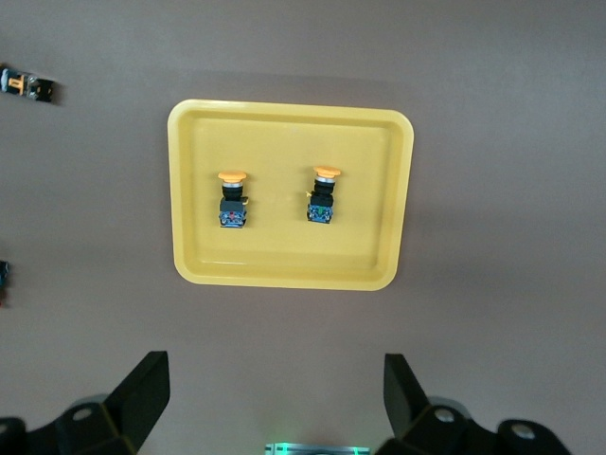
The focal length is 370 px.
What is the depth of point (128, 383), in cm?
12.3
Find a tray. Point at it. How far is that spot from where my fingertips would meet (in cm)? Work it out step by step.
Where the fingertips would meet: at (281, 362), depth: about 16.4 cm
Tray: at (275, 142), depth: about 52.6 cm
Ahead = object depth - fingertip depth = 52.6 - 16.4 = 36.2 cm
Right of the fingertips: about -3.3 cm
Down from the fingertips: about -18.4 cm
Straight-line distance = sqrt(ahead^2 + right^2 + down^2) = sqrt(36.2^2 + (-3.3)^2 + (-18.4)^2) = 40.7 cm
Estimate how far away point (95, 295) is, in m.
0.585
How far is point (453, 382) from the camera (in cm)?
64.0
